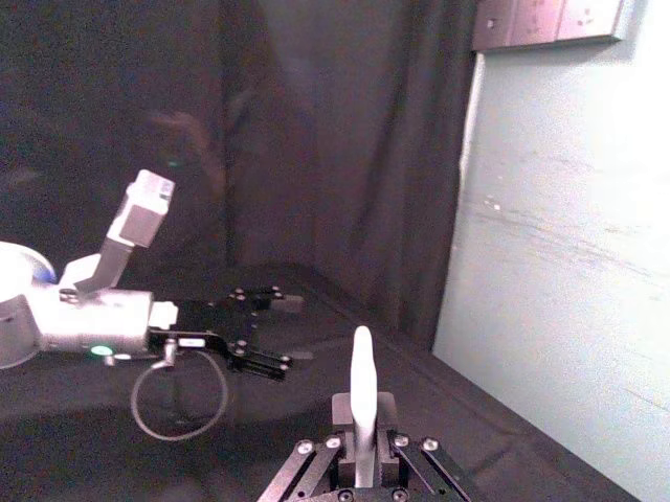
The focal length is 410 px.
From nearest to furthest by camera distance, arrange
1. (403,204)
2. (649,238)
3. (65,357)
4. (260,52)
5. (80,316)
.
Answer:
1. (80,316)
2. (65,357)
3. (649,238)
4. (260,52)
5. (403,204)

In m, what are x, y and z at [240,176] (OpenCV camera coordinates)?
(-0.190, -0.153, 0.831)

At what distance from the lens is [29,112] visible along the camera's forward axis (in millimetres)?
656

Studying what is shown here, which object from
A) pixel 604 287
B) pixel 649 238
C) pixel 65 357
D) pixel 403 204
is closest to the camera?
pixel 65 357

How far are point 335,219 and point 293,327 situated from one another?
338mm

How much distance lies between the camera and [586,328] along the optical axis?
2.353ft

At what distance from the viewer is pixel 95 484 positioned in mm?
355

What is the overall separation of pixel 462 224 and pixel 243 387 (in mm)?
629

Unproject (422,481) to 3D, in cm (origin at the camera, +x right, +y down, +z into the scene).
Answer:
(2.5, 6.5, 11.5)

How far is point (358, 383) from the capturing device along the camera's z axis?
14.6cm

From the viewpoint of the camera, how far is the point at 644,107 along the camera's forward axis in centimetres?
61.9

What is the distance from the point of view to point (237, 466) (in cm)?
38.6

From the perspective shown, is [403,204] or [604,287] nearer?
[604,287]

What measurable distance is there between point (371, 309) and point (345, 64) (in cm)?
55.1

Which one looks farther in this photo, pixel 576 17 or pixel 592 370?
pixel 592 370

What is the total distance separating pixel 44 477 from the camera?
0.358 m

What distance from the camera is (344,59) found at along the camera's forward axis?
2.653ft

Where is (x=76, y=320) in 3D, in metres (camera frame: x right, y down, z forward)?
(-0.218, 0.058, 0.347)

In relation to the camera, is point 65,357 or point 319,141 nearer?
point 65,357

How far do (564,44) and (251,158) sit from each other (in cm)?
59.5

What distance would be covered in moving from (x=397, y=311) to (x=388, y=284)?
2.68 inches

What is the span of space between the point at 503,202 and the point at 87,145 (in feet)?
2.565

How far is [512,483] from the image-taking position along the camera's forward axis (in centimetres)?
39.9
